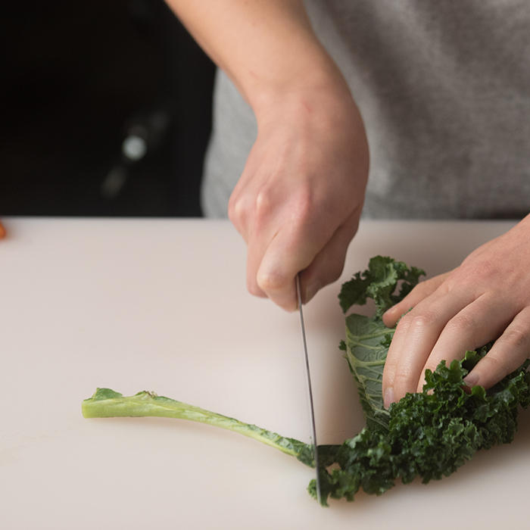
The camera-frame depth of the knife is sixty-seven centimetres.
